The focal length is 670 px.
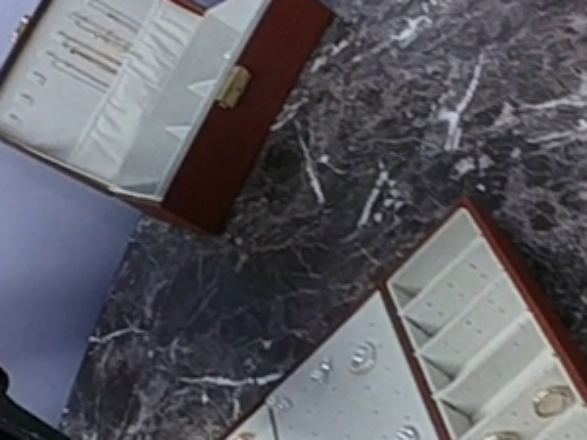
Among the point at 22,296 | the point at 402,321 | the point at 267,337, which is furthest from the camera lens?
the point at 22,296

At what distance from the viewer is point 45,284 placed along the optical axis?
74.6 centimetres

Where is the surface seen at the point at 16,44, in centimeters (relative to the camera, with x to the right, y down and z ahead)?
(-29.7, -19.1, 66.6)

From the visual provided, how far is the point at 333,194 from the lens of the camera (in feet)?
1.46

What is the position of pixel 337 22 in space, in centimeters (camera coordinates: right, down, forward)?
(3.7, -17.5, 57.8)

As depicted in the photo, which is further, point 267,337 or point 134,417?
point 134,417

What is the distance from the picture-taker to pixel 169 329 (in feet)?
1.83

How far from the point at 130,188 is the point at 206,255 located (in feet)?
0.54

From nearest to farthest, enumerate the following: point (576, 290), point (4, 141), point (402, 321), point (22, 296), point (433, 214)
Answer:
1. point (576, 290)
2. point (402, 321)
3. point (433, 214)
4. point (4, 141)
5. point (22, 296)

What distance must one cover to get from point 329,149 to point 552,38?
18.7 centimetres

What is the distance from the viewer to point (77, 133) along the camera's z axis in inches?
27.28

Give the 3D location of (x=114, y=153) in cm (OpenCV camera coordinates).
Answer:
(-19.2, -7.2, 70.2)

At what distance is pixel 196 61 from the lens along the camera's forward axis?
2.263 ft

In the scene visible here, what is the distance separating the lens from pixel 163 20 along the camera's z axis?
2.364 ft

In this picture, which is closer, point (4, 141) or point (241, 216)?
point (241, 216)

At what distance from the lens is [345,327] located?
1.081 ft

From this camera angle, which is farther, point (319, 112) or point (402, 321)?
point (319, 112)

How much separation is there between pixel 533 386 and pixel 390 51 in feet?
1.02

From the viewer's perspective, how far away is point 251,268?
48.5 centimetres

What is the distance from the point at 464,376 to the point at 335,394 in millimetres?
77

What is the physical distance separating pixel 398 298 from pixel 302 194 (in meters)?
0.18

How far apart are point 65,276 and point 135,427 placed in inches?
11.62

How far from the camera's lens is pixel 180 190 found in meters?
0.54
